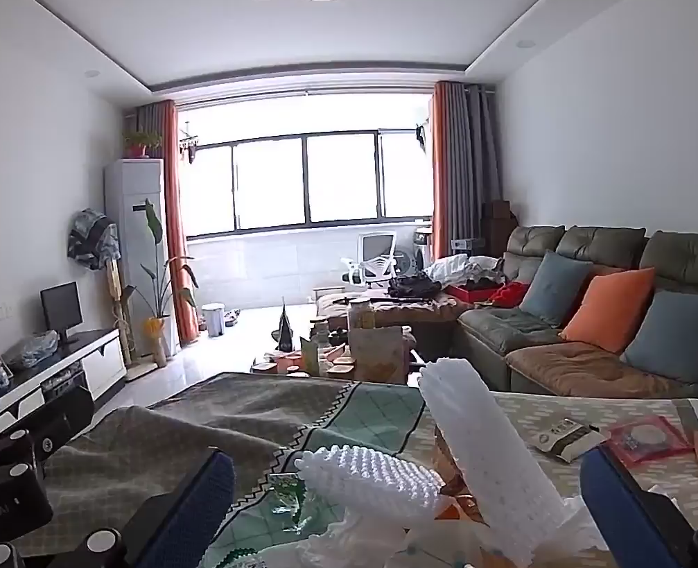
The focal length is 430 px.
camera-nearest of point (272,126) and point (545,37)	point (545,37)
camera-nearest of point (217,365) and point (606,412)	point (606,412)
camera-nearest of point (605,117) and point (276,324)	point (605,117)
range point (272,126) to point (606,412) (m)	5.1
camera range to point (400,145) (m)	5.1
